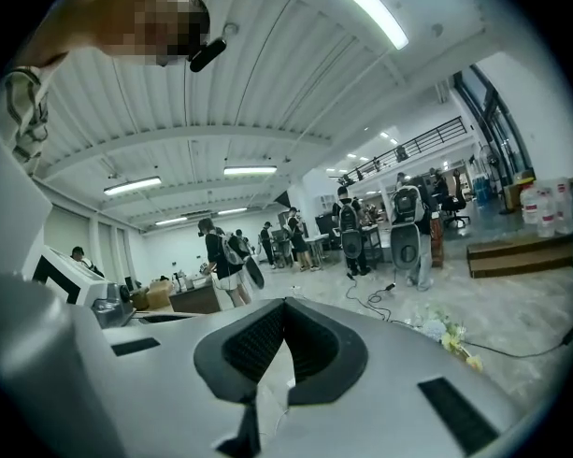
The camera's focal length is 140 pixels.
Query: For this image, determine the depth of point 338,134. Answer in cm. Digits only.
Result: 247.8
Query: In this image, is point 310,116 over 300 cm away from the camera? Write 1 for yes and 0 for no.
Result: 0
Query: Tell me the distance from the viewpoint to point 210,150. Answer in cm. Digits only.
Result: 210.4
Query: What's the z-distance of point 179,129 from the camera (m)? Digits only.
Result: 1.351
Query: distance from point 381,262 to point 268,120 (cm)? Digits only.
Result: 319.0
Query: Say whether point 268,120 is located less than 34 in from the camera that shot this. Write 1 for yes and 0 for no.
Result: 0
